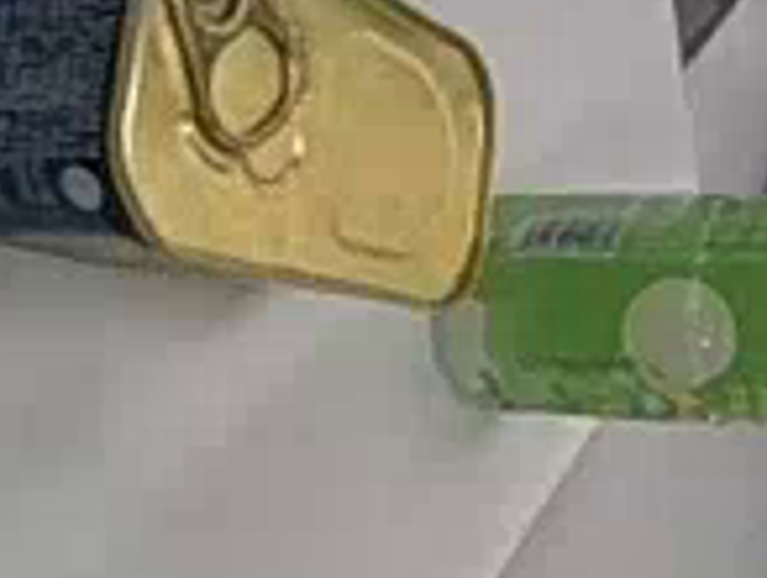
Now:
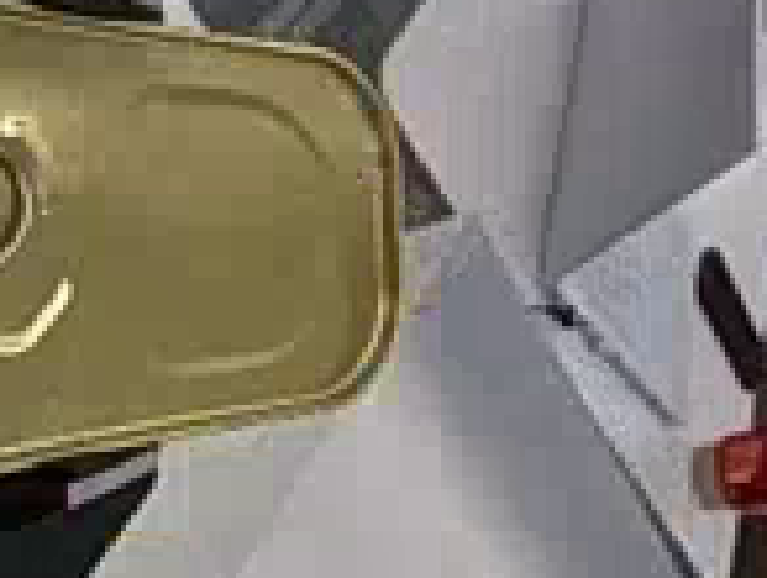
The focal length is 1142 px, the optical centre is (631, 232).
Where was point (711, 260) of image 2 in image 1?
out of view
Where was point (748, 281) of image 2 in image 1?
out of view
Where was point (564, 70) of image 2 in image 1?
out of view
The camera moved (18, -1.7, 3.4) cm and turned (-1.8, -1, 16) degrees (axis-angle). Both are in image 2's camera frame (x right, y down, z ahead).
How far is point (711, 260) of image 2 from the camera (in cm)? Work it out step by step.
In image 1: out of view, so can't triangulate
Depth ≈ 119.9 cm
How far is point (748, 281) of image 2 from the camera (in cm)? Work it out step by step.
In image 1: out of view, so can't triangulate
Depth ≈ 133.3 cm
